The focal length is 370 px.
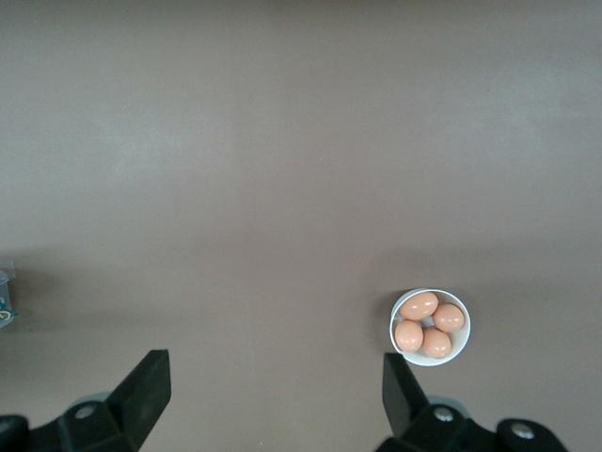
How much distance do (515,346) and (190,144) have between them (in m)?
0.608

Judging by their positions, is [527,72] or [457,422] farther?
[527,72]

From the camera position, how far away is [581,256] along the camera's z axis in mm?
564

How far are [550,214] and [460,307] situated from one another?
0.204 metres

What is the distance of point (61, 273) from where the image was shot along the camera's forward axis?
0.583m

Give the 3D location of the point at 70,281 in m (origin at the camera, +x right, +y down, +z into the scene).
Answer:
(-0.378, 0.087, 0.585)

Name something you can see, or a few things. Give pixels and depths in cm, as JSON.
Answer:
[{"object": "bowl", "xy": [396, 317], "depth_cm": 57.5}]

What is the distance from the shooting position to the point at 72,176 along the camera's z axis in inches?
22.15

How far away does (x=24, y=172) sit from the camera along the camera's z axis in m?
0.563

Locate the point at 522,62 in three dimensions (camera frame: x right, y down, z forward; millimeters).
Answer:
(322, -242, 529)

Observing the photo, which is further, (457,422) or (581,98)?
(581,98)

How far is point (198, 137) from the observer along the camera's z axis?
1.809ft

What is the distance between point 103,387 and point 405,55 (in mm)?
718

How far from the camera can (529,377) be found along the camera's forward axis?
591 mm

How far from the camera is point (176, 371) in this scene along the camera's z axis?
1.975ft

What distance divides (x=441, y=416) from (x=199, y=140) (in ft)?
1.720

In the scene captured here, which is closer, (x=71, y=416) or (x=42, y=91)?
(x=71, y=416)

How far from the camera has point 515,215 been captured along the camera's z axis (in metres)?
0.559
